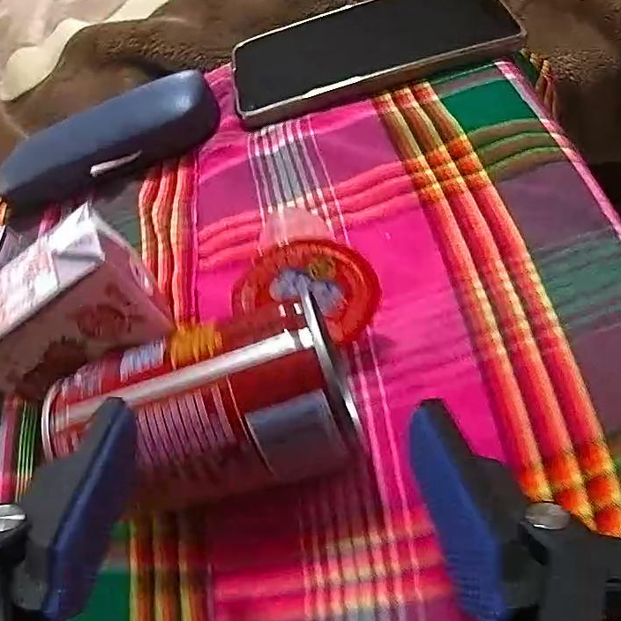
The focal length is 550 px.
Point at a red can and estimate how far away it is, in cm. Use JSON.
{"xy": [238, 405], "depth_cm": 13.2}
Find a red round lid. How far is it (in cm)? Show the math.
Location: (326, 269)
Edge pixels: (251, 266), (376, 306)
Size in pixels = √((376 − 251)² + (306 − 266)²) = 131 px
Real size ≈ 4.2 cm
Distance = focal length × real size ÷ size in pixels = 550 × 4.2 ÷ 131 = 17.6 cm
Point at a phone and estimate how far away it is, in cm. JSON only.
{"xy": [385, 42], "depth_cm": 26.2}
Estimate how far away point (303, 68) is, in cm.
27.4
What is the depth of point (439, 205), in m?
0.201
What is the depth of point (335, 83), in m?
0.259
